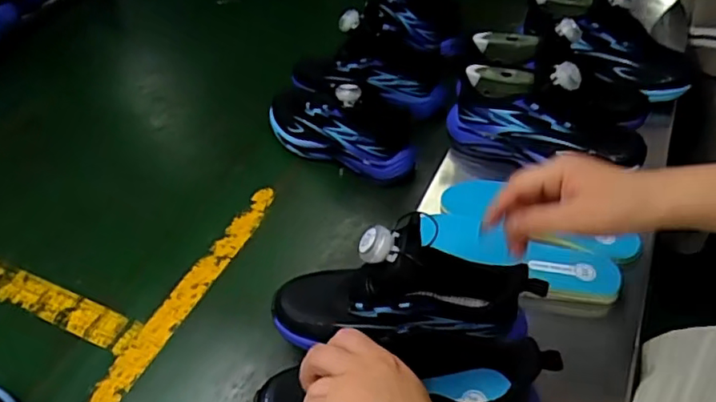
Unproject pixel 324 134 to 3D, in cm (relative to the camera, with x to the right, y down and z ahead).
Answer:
(-3.9, -7.8, 67.5)

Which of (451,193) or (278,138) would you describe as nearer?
(451,193)

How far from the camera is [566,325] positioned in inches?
21.27

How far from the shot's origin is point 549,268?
54.2 cm

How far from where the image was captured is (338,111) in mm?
648

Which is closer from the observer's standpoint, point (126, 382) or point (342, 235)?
point (126, 382)

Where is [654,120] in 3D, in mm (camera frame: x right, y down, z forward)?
(379, -103, 732)

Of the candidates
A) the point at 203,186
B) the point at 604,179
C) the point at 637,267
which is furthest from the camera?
the point at 203,186

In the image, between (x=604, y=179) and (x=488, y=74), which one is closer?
(x=604, y=179)

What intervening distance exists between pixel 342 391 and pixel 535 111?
15.64 inches

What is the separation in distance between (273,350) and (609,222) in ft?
1.027

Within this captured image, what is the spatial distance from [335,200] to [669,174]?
0.386 metres

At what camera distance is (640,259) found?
529 mm

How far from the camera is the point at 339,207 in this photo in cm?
67.0

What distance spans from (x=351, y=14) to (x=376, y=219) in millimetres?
254

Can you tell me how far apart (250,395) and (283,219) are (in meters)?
0.217

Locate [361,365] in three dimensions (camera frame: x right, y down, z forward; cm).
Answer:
(0.2, 10.1, 35.2)

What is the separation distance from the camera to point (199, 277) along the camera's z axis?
0.595 m

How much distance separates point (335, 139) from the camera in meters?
0.669

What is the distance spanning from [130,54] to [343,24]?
1.630ft

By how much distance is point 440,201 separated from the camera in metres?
0.617

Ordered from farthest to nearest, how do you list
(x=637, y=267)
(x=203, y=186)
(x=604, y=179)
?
(x=203, y=186)
(x=637, y=267)
(x=604, y=179)

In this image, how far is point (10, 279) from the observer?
59.8cm
